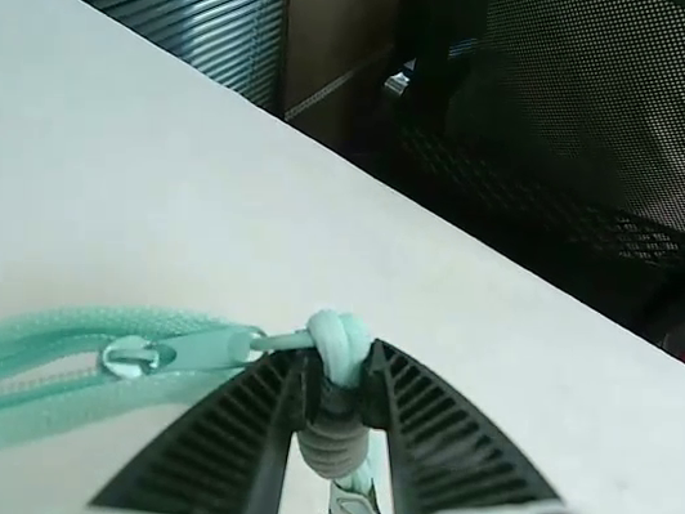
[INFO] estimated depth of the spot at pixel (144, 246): 390mm
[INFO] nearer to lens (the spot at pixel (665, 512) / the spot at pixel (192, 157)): the spot at pixel (665, 512)
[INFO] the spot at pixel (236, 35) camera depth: 1110mm
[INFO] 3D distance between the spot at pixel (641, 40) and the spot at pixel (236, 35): 763mm
